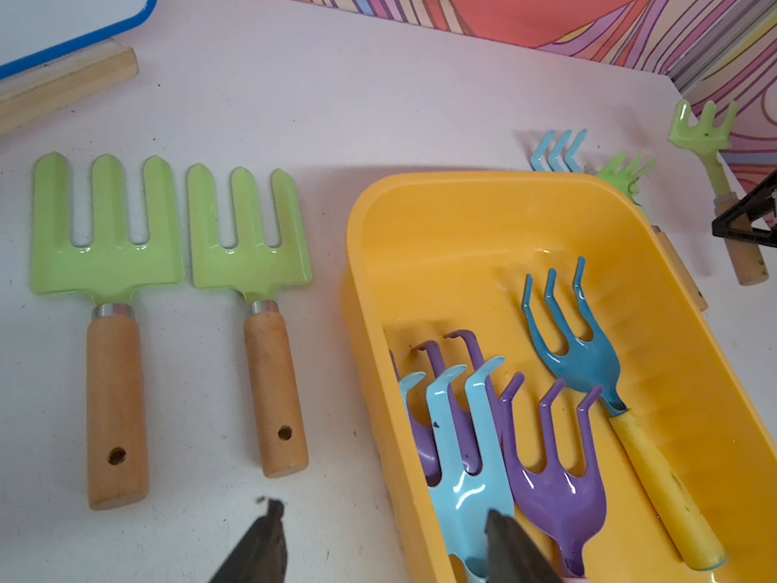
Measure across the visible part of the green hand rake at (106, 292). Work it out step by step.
Physical size ≈ 18.4 cm
Edges: (100, 509), (110, 156)
Size in the image = √((110 − 100)² + (509 − 156)²) = 353 px
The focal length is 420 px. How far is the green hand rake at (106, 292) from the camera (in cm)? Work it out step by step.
Distance = focal length × physical size / size in the image = 420 × 18.4 / 353 = 21.9 cm
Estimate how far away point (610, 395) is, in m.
0.311
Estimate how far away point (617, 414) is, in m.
0.303
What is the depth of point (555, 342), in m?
0.322
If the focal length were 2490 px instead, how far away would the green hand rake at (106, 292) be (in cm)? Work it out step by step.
Distance = focal length × physical size / size in the image = 2490 × 18.4 / 353 = 129.8 cm
